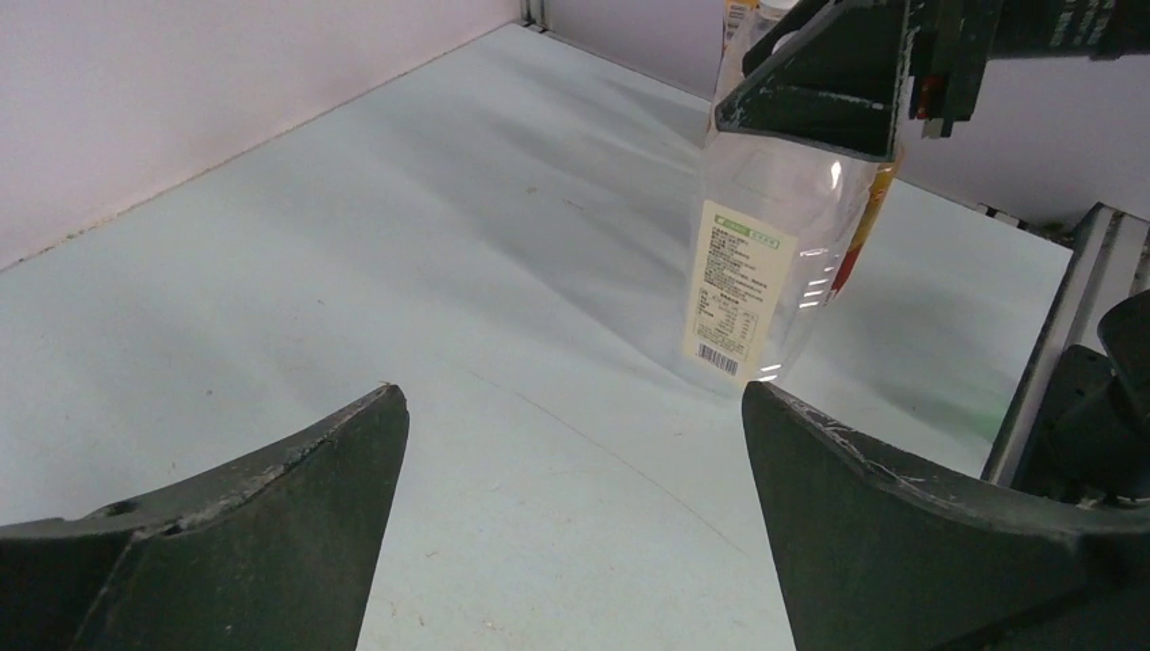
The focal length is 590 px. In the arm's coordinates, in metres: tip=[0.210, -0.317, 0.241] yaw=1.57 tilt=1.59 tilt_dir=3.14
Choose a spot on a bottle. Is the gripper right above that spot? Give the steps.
Bottle: pixel (784, 190)
Where the gripper would land: (567, 627)
Gap right in the picture ≈ 0.101 m
Gap up in the picture ≈ 0.142 m
Picture right, in the arm's axes = (cos(yaw), sin(yaw)) = (cos(1.57), sin(1.57)) = (0.001, 1.000)
Picture up, in the arm's axes = (-sin(yaw), cos(yaw)) = (-1.000, 0.001)
Move = gap right · picture right + gap up · picture up = 0.101 · (0.001, 1.000) + 0.142 · (-1.000, 0.001) = (-0.142, 0.101) m
New position = tip + move = (0.210, -0.317) + (-0.142, 0.101) = (0.068, -0.216) m
Distance to move = √((-0.142)² + 0.101²) = 0.174 m
Lined up (within 0.02 m)? 0.174 ≥ 0.02, so no
